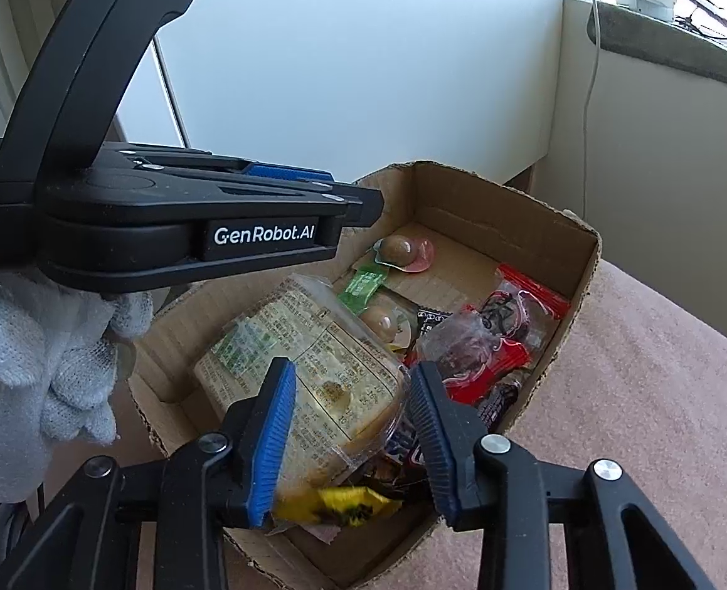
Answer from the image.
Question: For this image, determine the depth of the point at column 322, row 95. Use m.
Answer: 0.286 metres

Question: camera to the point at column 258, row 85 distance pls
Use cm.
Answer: 24.5 centimetres

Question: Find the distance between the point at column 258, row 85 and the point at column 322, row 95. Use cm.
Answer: 6.0 centimetres

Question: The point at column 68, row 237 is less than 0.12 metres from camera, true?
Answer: Yes

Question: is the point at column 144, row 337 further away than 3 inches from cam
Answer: Yes

